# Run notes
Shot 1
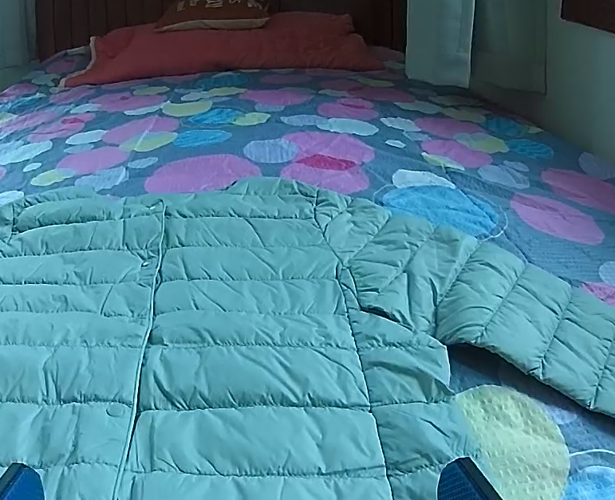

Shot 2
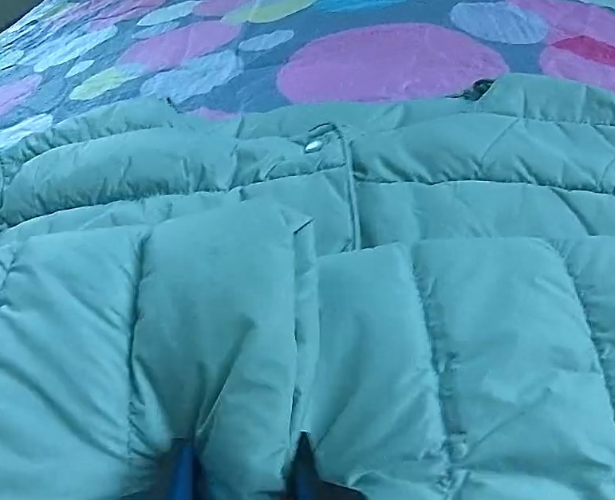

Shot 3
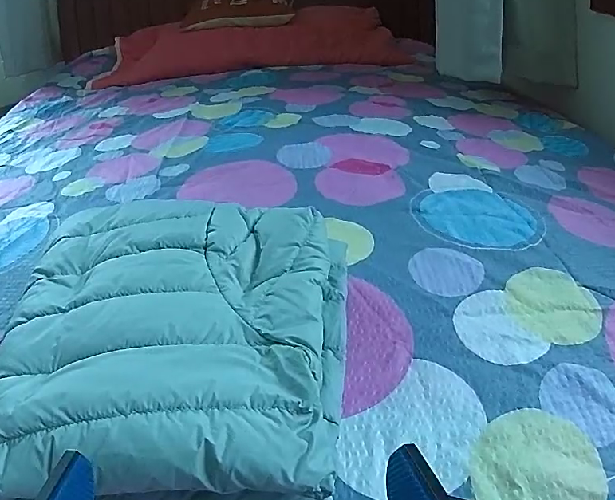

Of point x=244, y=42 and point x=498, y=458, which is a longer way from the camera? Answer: point x=244, y=42
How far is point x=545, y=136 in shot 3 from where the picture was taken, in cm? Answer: about 82.5 cm
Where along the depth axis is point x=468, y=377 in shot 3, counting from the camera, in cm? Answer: about 34.3 cm
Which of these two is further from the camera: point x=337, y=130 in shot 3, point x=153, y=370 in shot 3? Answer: point x=337, y=130 in shot 3
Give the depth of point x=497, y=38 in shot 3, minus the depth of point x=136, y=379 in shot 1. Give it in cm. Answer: 56.2 cm
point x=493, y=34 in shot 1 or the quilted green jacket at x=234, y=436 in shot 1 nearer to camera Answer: the quilted green jacket at x=234, y=436 in shot 1
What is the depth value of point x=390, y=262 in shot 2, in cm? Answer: about 14.9 cm
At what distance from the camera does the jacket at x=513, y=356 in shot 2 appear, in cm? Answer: about 12.9 cm
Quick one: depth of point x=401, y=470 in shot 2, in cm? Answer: about 10.5 cm
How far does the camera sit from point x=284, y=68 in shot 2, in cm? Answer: about 32.3 cm
